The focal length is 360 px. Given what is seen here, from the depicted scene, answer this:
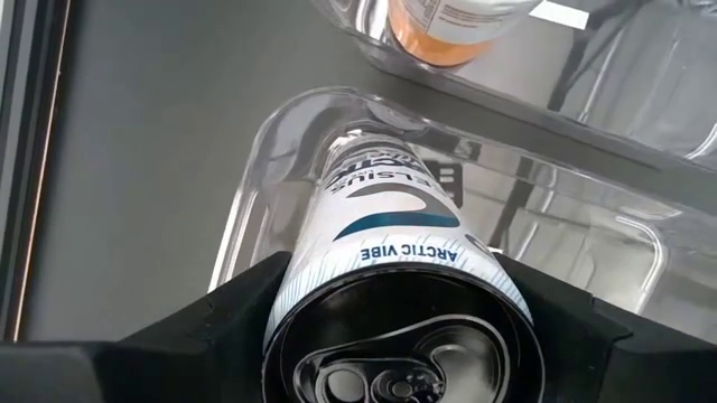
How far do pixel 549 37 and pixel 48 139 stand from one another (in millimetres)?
319

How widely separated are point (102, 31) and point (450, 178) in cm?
23.7

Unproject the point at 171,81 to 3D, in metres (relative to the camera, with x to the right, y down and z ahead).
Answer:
(-0.119, -0.078, 0.225)

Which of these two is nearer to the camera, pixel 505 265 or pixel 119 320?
pixel 505 265

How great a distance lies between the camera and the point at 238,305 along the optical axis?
7.1 centimetres

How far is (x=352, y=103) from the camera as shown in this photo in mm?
208

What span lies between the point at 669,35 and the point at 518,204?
0.127m

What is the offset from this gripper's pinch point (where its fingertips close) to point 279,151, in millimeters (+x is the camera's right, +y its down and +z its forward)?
(-60, -52, 111)

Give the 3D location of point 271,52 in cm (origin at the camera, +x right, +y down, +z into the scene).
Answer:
(-5.4, -9.3, 21.8)

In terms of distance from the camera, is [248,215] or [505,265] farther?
[248,215]

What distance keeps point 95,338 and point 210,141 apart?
6.62 inches

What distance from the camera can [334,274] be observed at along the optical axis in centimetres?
6.8

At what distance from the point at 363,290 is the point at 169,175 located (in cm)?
21.2

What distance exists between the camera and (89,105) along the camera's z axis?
23.0cm

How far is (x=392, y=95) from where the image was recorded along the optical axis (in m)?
0.218

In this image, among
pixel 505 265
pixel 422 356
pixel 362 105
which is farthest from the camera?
pixel 362 105

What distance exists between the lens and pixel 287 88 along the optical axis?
0.221 meters

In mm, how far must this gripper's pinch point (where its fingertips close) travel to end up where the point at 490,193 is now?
139

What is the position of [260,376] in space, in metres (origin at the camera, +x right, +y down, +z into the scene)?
(-0.021, 0.036, 0.076)

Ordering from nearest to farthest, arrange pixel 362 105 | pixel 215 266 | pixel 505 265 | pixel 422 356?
pixel 422 356
pixel 505 265
pixel 362 105
pixel 215 266

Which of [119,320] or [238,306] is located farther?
[119,320]

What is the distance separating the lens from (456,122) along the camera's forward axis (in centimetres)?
21.9

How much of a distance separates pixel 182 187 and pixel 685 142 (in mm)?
314

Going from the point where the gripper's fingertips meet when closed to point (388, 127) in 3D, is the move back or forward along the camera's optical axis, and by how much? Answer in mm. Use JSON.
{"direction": "forward", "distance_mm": 106}

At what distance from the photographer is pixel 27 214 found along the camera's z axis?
243 millimetres

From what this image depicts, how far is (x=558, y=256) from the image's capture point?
0.232m

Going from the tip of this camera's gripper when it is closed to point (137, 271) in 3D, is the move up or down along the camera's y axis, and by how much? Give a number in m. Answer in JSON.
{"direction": "down", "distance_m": 0.026}
